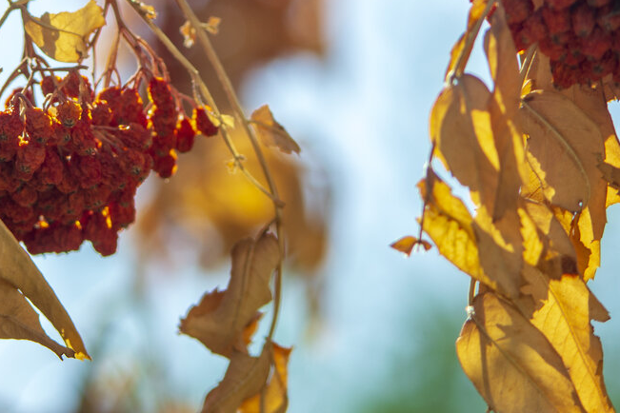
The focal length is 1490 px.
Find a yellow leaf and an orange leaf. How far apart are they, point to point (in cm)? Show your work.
Yellow leaf: pixel (12, 260), depth ~ 33.5 cm
Orange leaf: pixel (236, 299), depth ~ 36.8 cm
Difference across the image ~ 5.4 cm
Depth difference = 36.8 - 33.5 = 3.3 cm
Straight-line distance = sqrt(difference across the image**2 + depth difference**2) = sqrt(5.4**2 + 3.3**2) = 6.3 cm
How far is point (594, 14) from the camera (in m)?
0.31
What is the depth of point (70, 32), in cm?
36.0
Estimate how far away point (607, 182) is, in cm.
33.6
